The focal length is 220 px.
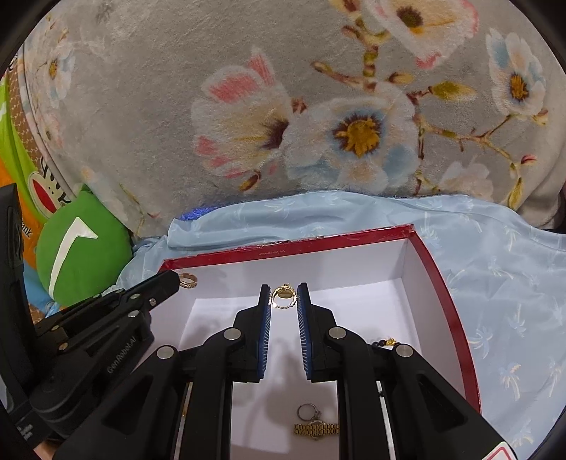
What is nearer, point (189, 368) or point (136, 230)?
point (189, 368)

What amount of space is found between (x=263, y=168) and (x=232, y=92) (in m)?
0.14

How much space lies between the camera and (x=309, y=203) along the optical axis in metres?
0.34

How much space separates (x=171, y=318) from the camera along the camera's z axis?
10.49 inches

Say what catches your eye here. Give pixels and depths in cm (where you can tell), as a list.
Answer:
- gold ring (281, 297)
- silver ring (307, 410)
- green cushion (82, 248)
- gold link watch (316, 429)
- red-rimmed box (438, 284): 15.6 cm
- plush grey floral blanket (159, 106): 25.6 cm

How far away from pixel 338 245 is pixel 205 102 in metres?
0.26

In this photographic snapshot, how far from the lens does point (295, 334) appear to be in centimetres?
24.4

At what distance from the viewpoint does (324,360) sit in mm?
67

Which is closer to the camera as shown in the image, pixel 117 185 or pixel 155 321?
pixel 155 321

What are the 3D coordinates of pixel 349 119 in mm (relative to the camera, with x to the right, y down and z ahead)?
(88, -160, 255)

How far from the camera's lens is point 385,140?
0.27m

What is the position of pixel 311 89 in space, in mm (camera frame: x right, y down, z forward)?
(35, -189, 233)

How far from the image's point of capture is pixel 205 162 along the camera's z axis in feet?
1.12

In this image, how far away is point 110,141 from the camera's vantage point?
29.7 centimetres

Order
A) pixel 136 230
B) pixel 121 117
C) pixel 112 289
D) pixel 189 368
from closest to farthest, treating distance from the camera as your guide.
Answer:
pixel 189 368, pixel 121 117, pixel 112 289, pixel 136 230

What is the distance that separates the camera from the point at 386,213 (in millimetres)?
292

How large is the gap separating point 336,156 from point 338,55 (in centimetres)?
15.2

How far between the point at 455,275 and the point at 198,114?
42.5 cm
